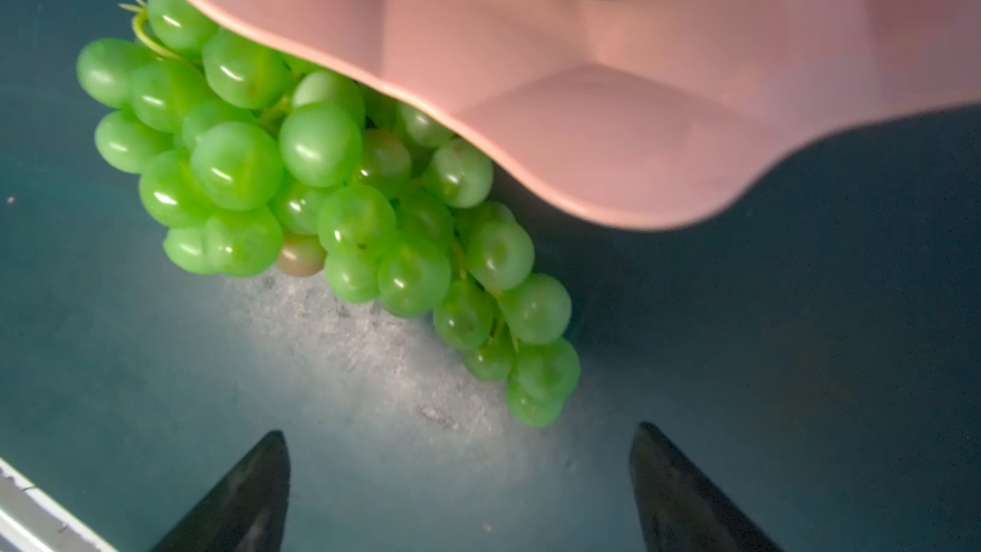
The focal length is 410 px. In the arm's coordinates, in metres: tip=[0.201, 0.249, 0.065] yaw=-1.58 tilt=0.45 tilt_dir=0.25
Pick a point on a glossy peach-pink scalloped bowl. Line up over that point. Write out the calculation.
Glossy peach-pink scalloped bowl: at (857, 14)
Going straight down, the gripper lands at: (462, 369)
Gap right in the image ~ 0.097 m
Gap up in the image ~ 0.097 m
Image right, in the arm's axes = (cos(yaw), sin(yaw)) = (cos(-1.58), sin(-1.58)) = (-0.009, -1.000)
Image up, in the arm's axes = (-sin(yaw), cos(yaw)) = (1.000, -0.009)
Move = gap right * image right + gap up * image up = 0.097 * (-0.009, -1.000) + 0.097 * (1.000, -0.009) = (0.096, -0.098) m
Goal = tip + move = (0.201, 0.249) + (0.096, -0.098) = (0.297, 0.151) m
Length of the move = sqrt(0.096**2 + (-0.098)**2) = 0.137 m
Lined up before moving (within 0.02 m)? 0.137 >= 0.02, so no
